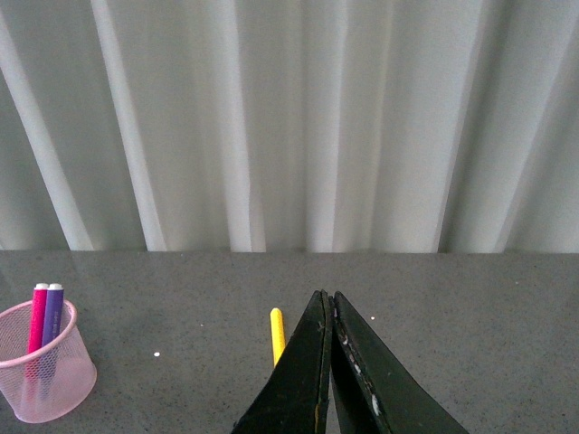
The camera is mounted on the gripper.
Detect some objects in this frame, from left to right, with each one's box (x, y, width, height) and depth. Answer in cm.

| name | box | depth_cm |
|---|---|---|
| pink mesh cup | [0, 300, 97, 123] | 35.3 |
| gray curtain | [0, 0, 579, 252] | 55.3 |
| pink marker | [28, 283, 21, 71] | 37.2 |
| purple marker | [41, 284, 22, 115] | 37.5 |

